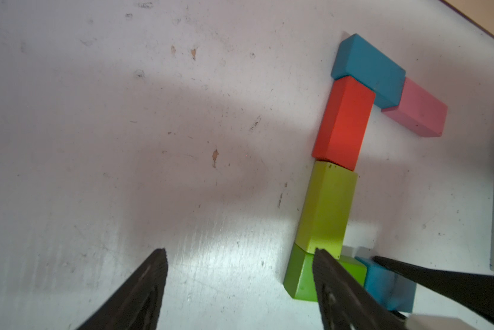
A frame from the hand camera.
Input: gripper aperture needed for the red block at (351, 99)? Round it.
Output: 3 centimetres
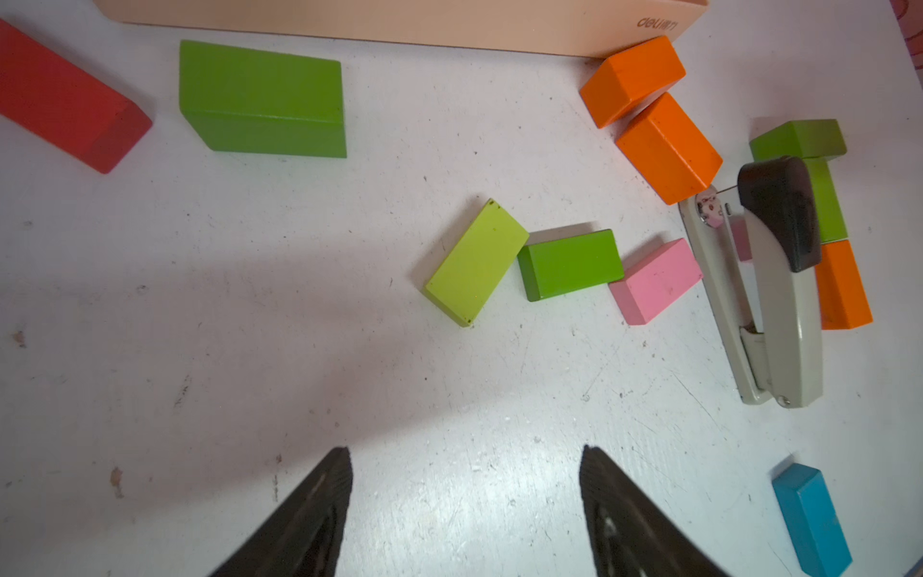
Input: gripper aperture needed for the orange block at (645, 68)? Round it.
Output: 3 centimetres
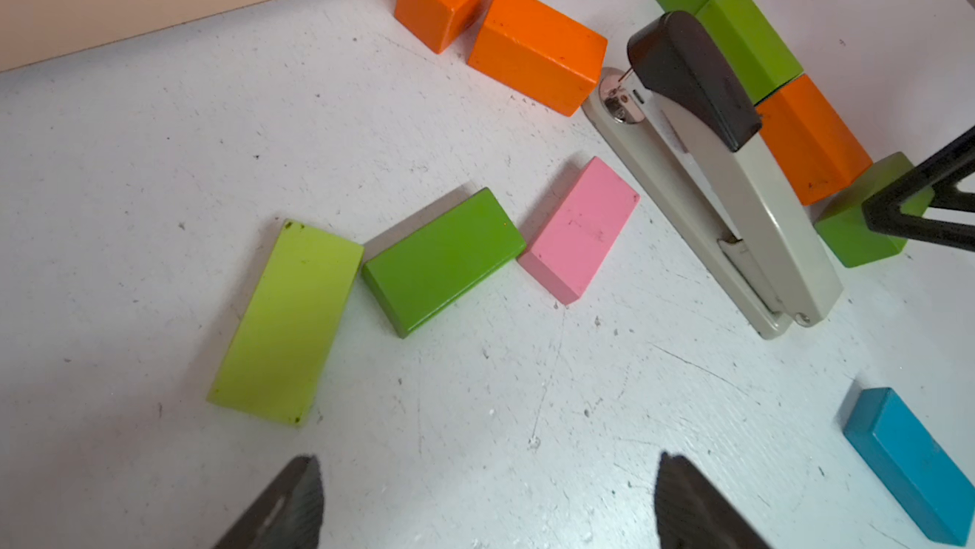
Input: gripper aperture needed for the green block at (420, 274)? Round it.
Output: 3 centimetres
